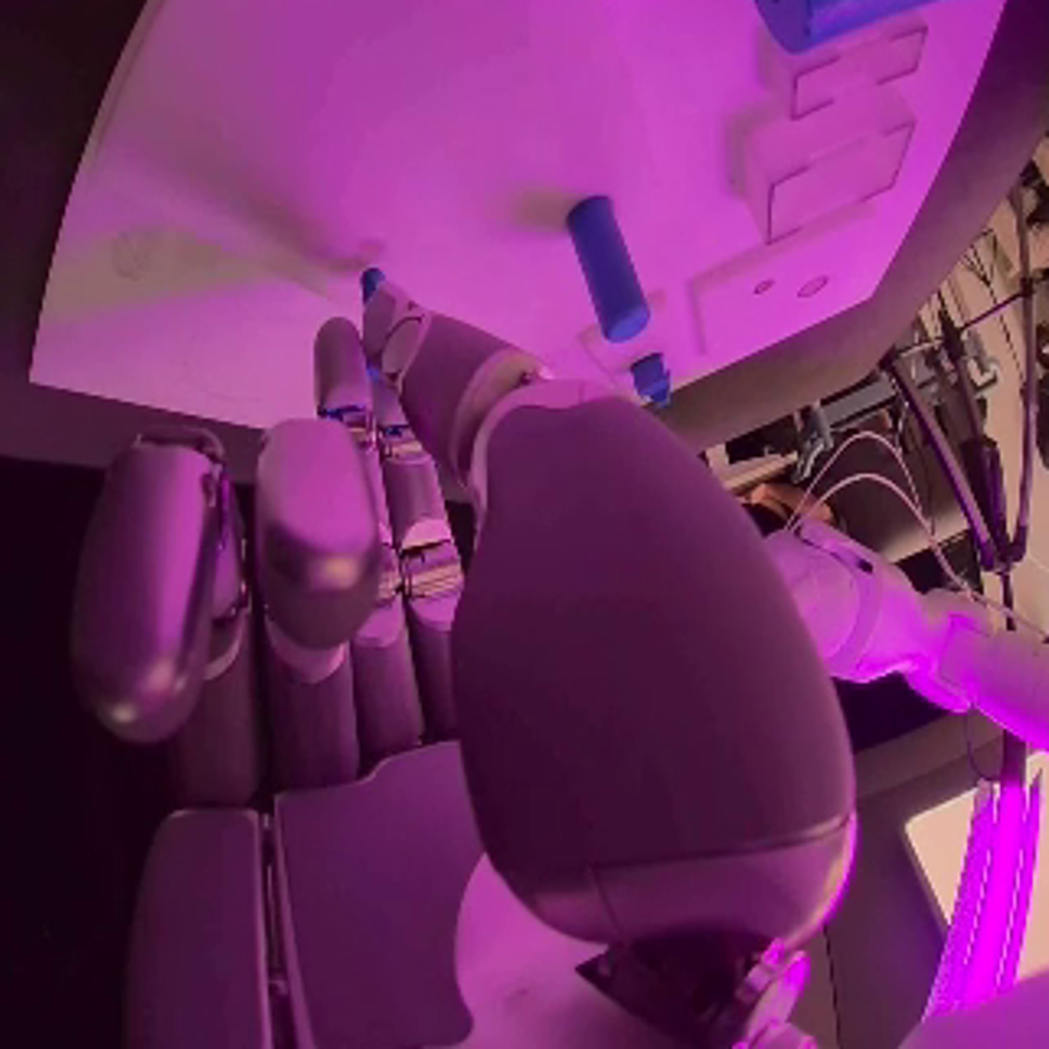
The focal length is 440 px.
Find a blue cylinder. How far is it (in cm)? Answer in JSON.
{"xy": [593, 227], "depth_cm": 13.4}
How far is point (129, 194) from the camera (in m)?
0.083
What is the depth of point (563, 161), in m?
0.128
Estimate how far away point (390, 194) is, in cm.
12.1
